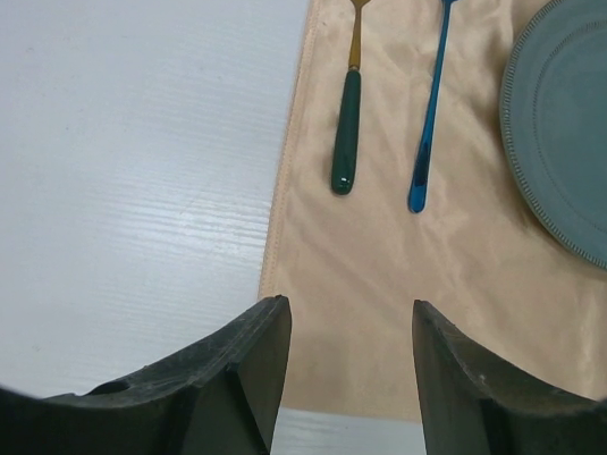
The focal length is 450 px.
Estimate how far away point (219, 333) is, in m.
0.106
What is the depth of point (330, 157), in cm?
28.5
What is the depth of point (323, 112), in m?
0.287
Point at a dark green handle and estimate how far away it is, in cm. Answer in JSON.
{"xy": [348, 127], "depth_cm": 28.3}
